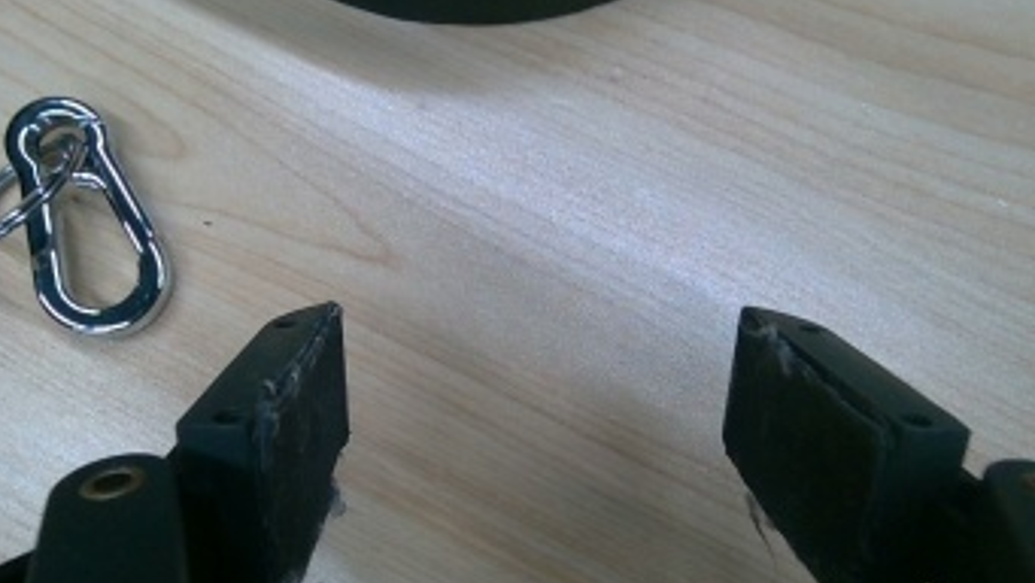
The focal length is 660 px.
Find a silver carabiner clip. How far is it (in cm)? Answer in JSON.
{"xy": [53, 116], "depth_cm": 12.6}
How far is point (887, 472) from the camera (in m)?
0.066
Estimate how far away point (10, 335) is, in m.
0.126
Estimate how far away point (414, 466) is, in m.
0.121
